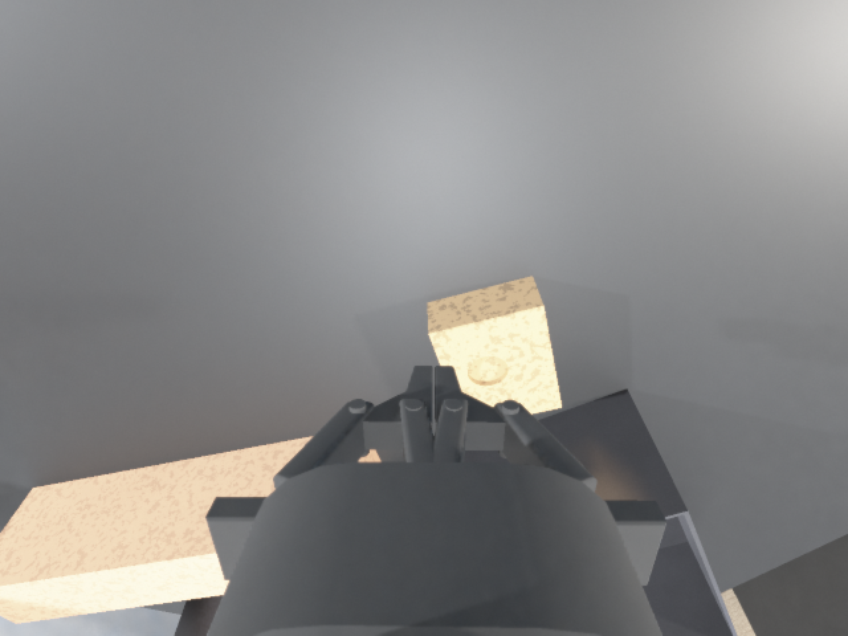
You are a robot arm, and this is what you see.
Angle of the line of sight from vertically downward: 37°
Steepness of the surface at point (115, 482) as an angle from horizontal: 90°
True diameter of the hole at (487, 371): 19 millimetres
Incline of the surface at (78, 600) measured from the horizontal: 0°
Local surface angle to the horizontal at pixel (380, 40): 0°
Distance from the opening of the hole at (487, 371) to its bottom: 3 millimetres
